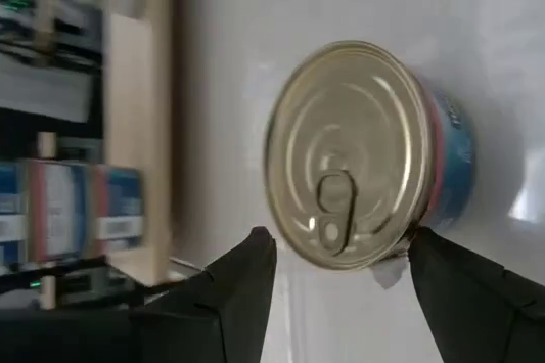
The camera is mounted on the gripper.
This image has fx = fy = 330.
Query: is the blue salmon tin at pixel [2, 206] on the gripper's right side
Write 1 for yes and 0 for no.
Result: 0
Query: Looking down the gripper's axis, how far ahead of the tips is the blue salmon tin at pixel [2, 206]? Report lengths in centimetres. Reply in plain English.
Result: It's 12.5 cm.
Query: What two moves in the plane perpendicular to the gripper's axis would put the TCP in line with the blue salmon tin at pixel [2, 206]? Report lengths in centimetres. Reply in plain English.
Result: Move 23.8 cm to the left and 4.0 cm down.
